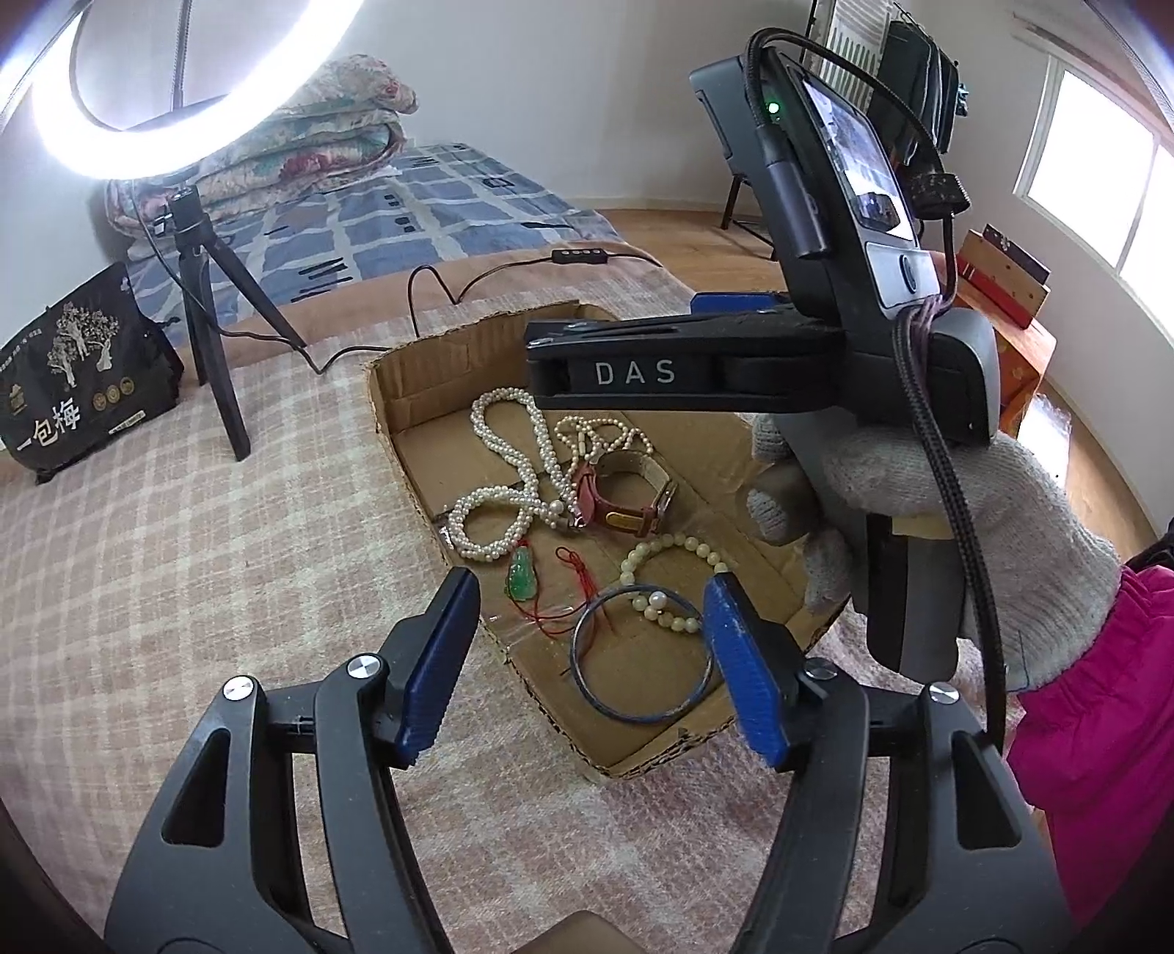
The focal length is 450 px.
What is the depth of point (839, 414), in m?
0.11
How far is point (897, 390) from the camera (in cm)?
8.2
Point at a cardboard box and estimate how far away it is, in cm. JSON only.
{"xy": [642, 667], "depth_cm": 20.4}
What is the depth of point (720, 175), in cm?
173.7
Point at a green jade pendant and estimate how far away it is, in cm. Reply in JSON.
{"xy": [519, 577], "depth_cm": 22.7}
